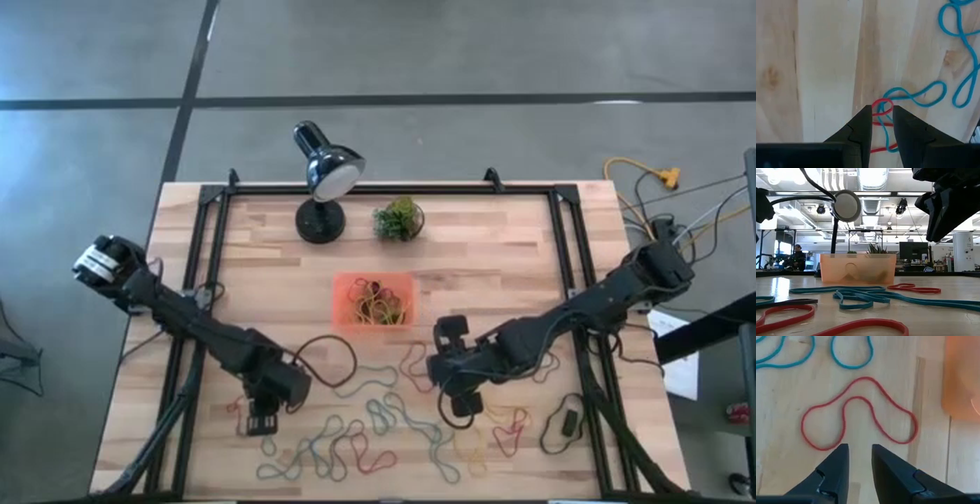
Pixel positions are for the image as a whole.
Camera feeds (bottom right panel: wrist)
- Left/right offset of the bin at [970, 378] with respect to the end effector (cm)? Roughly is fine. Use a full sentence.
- Centering the tool tip on the bin at [970, 378] calls for a sideways translation of 10 centimeters to the right.
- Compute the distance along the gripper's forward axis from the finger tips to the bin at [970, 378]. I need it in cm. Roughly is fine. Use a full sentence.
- The approach depth from the fingertips to the bin at [970, 378] is about 8 centimeters.
